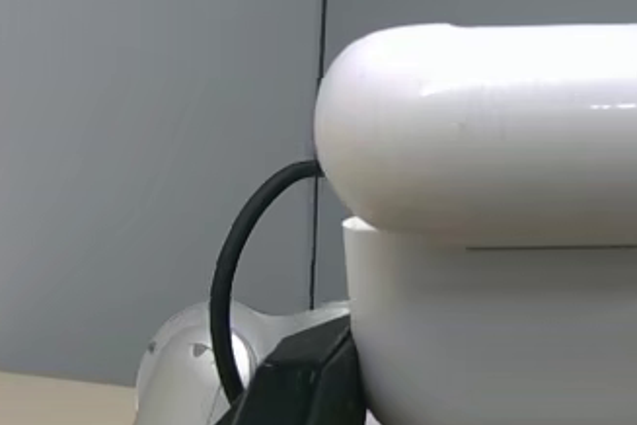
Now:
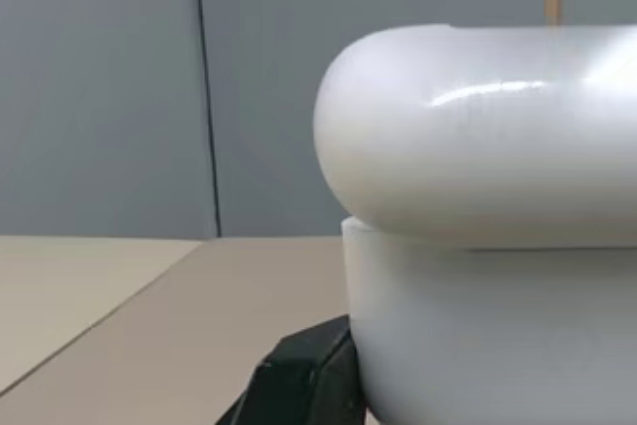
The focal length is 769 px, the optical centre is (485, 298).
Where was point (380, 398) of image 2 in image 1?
on the gripper
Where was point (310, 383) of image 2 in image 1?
on the gripper
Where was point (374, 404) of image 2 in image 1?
on the gripper
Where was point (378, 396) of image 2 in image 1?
on the gripper
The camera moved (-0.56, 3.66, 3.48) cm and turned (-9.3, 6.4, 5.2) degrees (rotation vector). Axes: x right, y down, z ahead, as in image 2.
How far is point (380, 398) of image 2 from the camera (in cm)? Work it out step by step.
Match in image 1: it moves with the camera, so can't triangulate
Depth by eye: about 9.0 cm
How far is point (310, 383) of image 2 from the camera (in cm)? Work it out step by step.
Match in image 1: it moves with the camera, so can't triangulate
Depth by eye: about 7.8 cm
